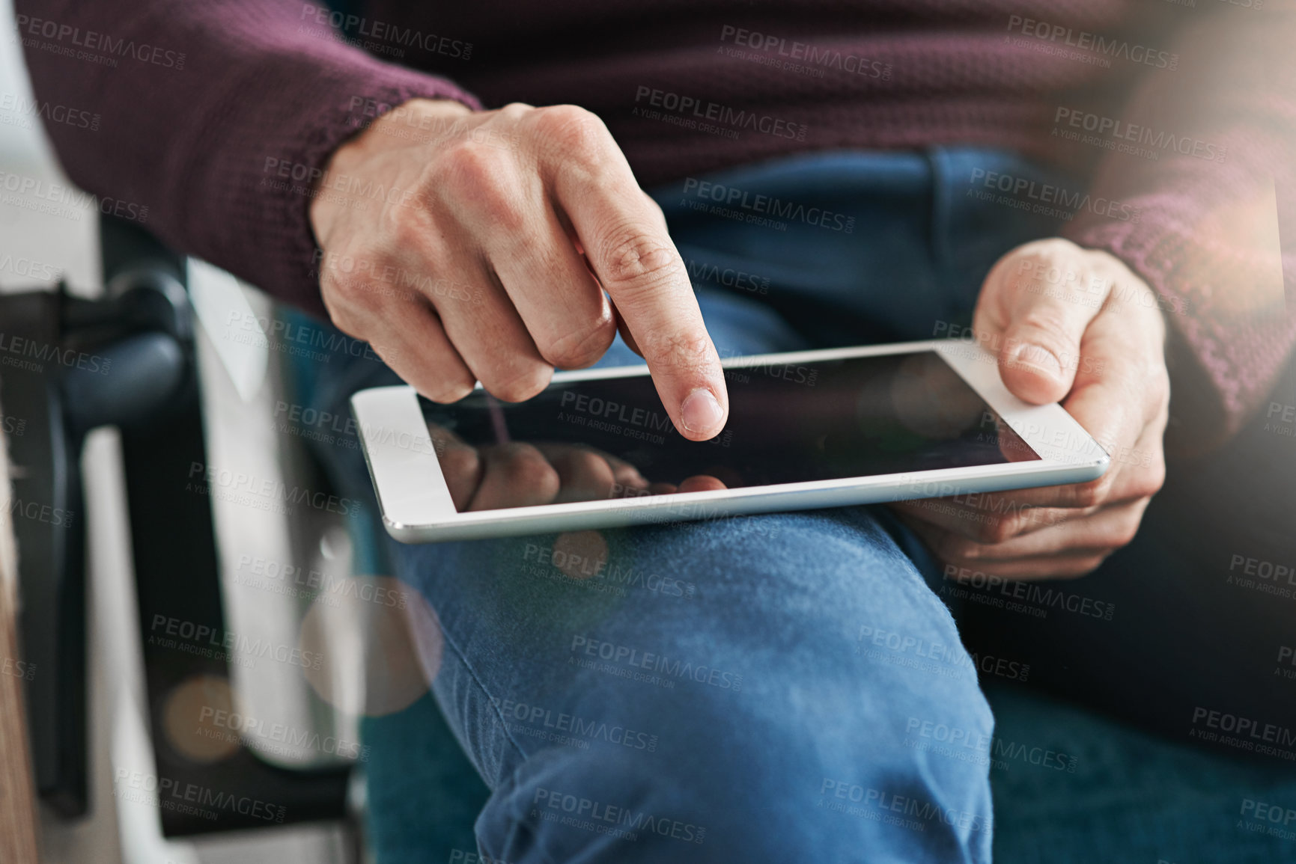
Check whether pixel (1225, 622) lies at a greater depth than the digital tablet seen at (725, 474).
yep
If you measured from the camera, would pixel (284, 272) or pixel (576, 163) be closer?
pixel (576, 163)
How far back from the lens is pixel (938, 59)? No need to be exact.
48 cm
